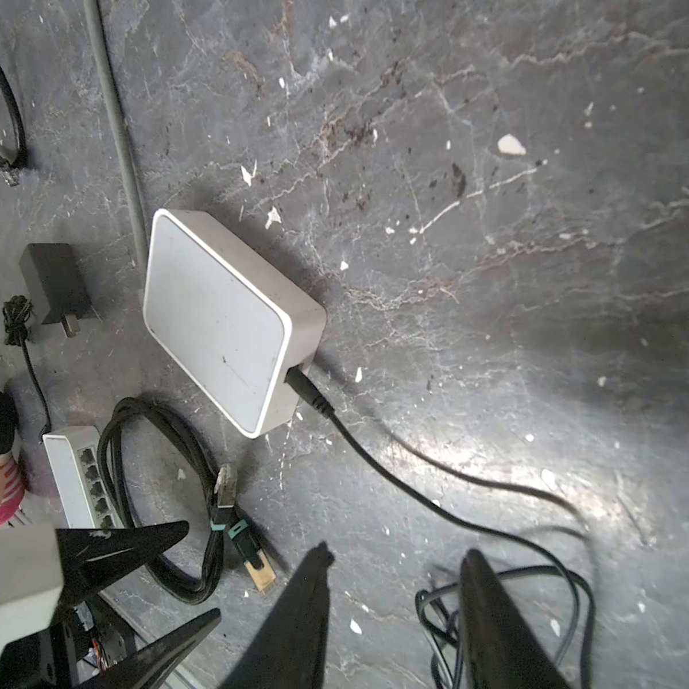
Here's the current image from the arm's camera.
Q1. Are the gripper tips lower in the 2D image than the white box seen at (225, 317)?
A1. Yes.

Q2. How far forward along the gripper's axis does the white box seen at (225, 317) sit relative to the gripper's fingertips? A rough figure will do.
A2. 10 centimeters.

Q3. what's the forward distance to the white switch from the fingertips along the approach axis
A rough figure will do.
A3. 19 centimeters.

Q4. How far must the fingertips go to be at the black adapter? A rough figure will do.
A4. 33 centimeters.

